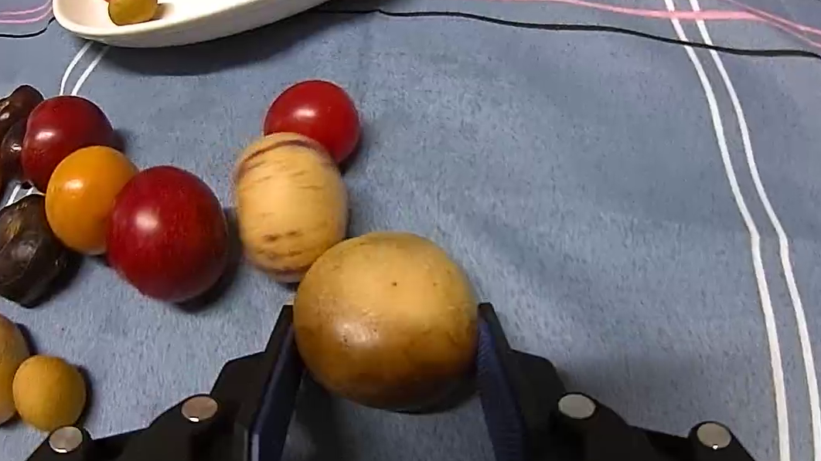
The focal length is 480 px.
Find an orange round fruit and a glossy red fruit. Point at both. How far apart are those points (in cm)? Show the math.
Orange round fruit: at (80, 193), depth ≈ 12.8 cm
Glossy red fruit: at (317, 110), depth ≈ 14.6 cm
Difference in the image plane ≈ 8.0 cm
Depth difference = 14.6 − 12.8 = 1.8 cm
Straight-line distance = √(difference in the image plane² + depth difference²) = √(8.0² + 1.8²) = 8.2 cm
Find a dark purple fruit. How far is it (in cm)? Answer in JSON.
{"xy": [11, 110], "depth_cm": 18.4}
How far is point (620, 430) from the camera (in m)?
0.066
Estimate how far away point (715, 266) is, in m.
0.125
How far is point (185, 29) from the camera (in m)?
0.176
